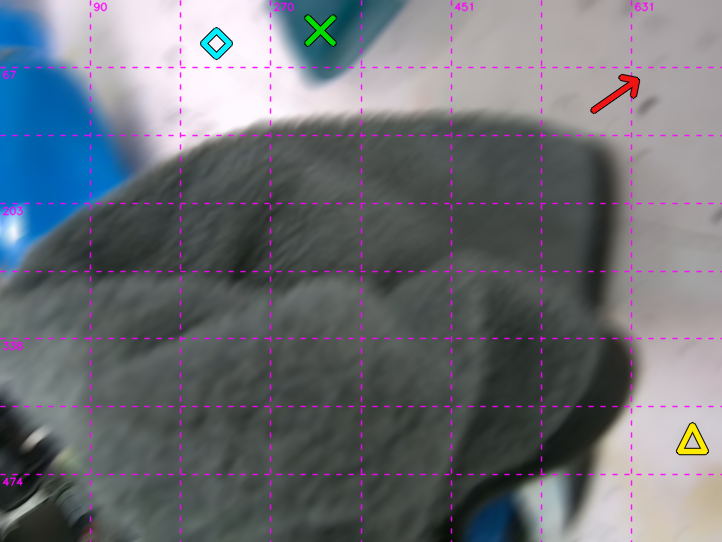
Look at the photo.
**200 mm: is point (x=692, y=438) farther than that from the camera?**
no

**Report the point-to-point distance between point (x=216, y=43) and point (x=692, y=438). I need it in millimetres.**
222 mm

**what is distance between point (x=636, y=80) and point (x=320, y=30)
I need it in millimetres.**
89 mm

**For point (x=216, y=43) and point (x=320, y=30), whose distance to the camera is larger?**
point (x=216, y=43)

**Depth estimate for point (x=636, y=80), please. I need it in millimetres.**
118 mm

